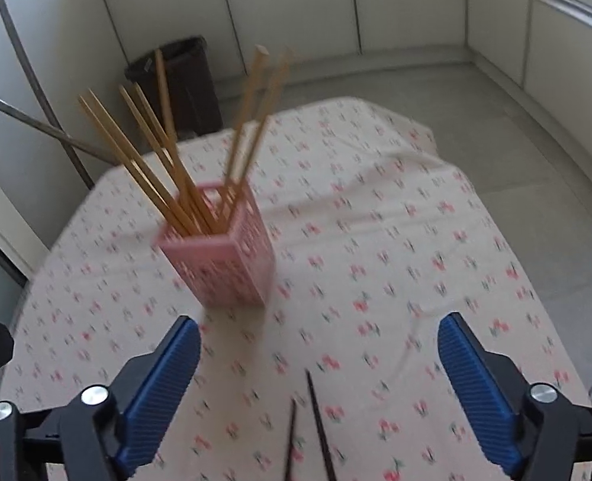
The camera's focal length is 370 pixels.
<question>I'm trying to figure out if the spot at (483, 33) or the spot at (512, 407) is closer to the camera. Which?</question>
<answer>spot at (512, 407)</answer>
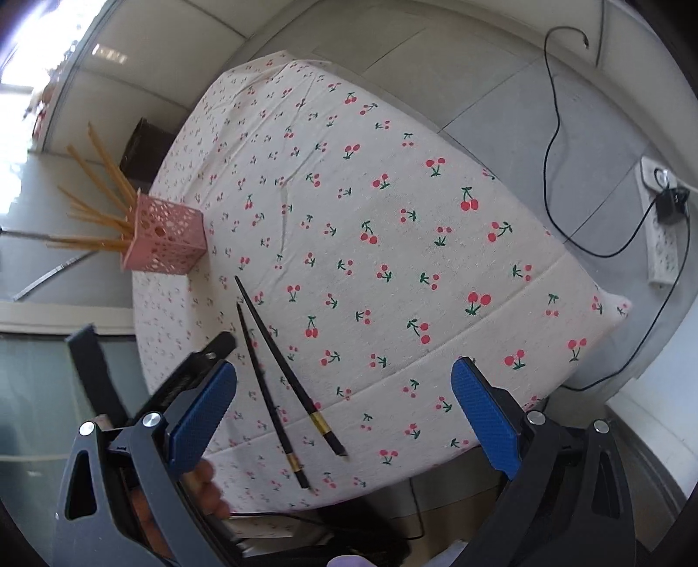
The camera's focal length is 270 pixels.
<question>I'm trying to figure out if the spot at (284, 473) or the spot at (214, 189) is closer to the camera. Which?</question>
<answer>spot at (284, 473)</answer>
